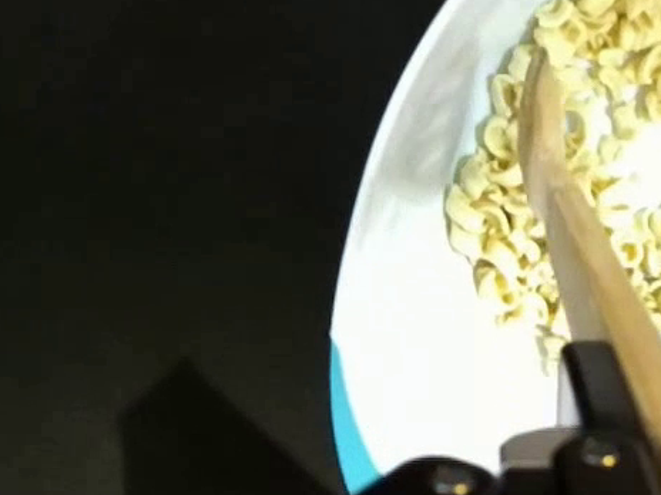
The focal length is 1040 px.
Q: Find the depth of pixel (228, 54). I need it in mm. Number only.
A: 451
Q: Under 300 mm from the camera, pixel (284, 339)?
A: No
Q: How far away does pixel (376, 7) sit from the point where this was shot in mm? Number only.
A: 449
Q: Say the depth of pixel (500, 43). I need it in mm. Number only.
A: 432
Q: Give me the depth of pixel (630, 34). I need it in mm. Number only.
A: 440
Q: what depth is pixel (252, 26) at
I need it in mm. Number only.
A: 448
